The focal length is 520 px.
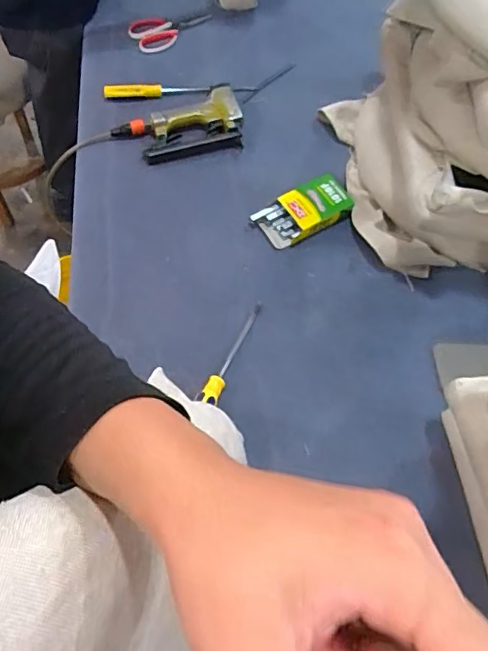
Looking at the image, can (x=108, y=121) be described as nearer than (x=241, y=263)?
No

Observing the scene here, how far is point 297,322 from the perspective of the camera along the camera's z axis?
0.843 meters

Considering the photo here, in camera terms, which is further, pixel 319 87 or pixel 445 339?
pixel 319 87

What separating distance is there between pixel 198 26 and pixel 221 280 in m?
0.618

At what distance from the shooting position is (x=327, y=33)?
112.2 centimetres

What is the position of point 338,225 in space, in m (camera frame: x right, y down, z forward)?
(0.155, -0.170, 0.883)

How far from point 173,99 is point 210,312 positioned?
466mm

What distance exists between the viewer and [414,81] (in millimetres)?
794

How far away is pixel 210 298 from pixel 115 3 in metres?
0.835

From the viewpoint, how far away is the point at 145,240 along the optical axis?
2.791 ft

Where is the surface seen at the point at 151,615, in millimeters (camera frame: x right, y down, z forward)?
(-57, 168, 333)

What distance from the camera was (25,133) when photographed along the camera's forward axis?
73.85 inches

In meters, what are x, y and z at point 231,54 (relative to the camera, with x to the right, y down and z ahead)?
(-0.025, -0.558, 1.017)

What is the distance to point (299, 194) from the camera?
2.858 ft

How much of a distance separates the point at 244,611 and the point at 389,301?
2.321 feet

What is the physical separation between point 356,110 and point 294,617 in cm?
96.2

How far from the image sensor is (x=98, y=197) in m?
0.879

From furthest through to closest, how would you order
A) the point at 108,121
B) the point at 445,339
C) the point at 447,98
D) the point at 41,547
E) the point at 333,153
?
1. the point at 108,121
2. the point at 333,153
3. the point at 445,339
4. the point at 447,98
5. the point at 41,547

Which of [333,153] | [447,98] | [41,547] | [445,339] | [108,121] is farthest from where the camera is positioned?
[108,121]

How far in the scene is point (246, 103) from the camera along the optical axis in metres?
0.988

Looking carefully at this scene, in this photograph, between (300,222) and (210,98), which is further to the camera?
(210,98)

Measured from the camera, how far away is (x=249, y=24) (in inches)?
42.01

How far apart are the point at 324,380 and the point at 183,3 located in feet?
3.250
